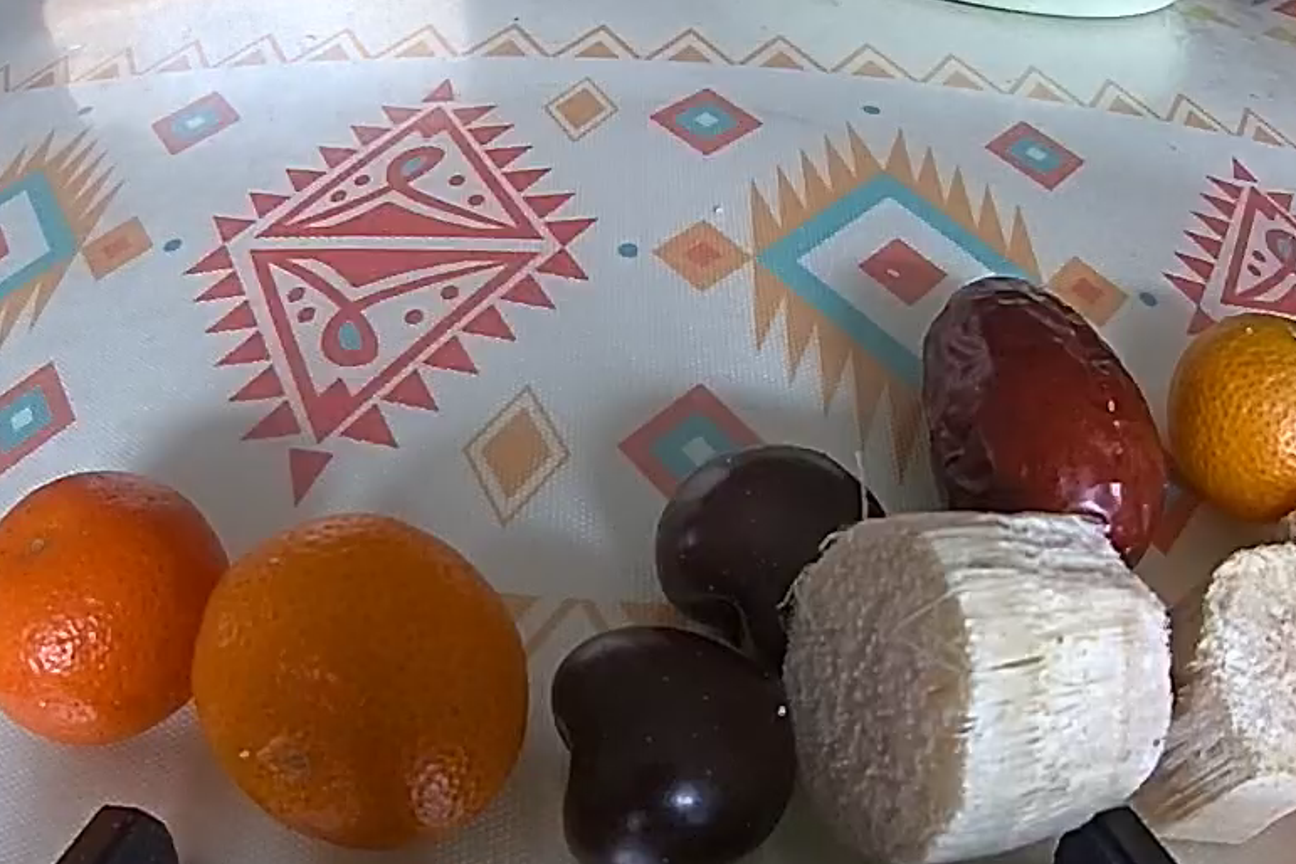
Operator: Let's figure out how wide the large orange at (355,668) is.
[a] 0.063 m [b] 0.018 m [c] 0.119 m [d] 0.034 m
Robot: d
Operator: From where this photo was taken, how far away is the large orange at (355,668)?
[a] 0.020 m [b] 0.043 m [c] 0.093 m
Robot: c
